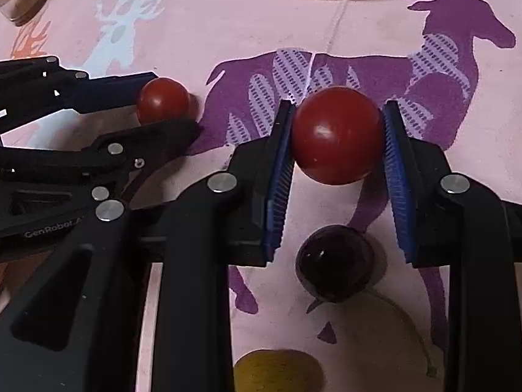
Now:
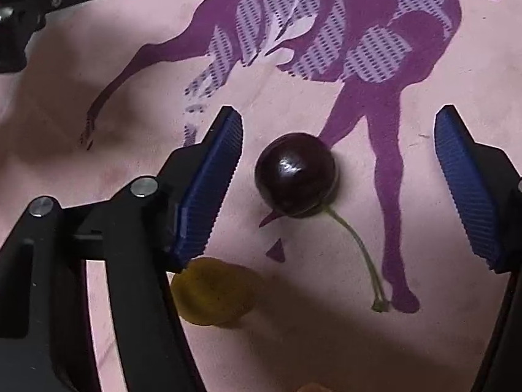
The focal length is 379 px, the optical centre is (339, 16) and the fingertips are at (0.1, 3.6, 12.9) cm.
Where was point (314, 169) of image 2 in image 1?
[352, 256]
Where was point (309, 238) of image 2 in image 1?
[357, 318]
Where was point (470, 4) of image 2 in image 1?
[485, 57]
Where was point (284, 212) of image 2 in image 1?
[329, 300]
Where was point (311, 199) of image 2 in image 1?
[355, 287]
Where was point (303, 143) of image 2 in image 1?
[338, 234]
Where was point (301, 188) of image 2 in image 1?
[342, 275]
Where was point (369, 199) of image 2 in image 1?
[410, 275]
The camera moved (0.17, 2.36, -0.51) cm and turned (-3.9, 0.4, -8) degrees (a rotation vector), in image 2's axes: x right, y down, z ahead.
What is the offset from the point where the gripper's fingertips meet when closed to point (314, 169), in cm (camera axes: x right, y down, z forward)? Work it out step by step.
Match in image 1: (352, 256)
Lens distortion: too large to triangulate
Depth ≈ 11.8 cm
Right of the camera ≈ -0.8 cm
Down from the camera ≈ 5.1 cm
From the fingertips = (right, down, depth) - fingertips = (-0.8, 5.1, 11.8) - (0.1, 3.6, 12.9) = (-0.9, 1.5, -1.1) cm
If I closed now, would that point be between the fingertips? maybe
